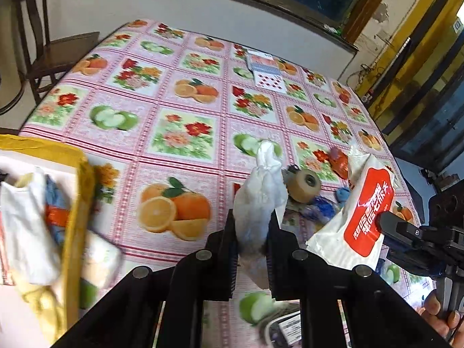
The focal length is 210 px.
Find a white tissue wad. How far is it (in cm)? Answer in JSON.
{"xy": [261, 196], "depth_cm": 10.1}
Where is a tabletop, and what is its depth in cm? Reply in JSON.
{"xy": [180, 102], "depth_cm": 34.8}
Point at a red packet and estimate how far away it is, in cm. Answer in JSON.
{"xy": [340, 161], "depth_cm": 37.5}
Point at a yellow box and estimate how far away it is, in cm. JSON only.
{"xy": [77, 196], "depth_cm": 14.2}
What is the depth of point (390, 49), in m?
1.13
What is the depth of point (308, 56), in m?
1.28
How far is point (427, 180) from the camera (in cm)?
253.5
